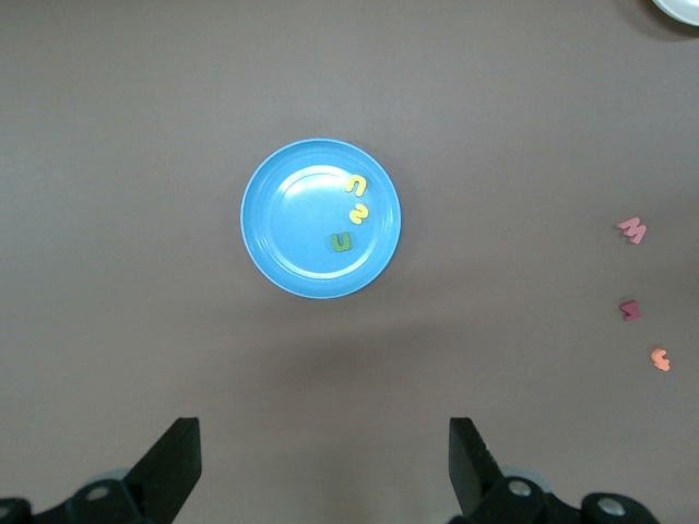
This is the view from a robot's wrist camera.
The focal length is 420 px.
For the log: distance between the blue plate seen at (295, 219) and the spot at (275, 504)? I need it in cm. Around 41.3 cm.
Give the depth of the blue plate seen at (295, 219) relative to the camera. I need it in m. It's about 0.540 m away.
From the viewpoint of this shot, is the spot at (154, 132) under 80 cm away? Yes
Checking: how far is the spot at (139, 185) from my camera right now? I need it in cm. The spot at (139, 185) sits about 53.7 cm away.
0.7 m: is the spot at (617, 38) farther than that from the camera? No
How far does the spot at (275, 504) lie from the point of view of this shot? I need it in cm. Its depth is about 61.0 cm.
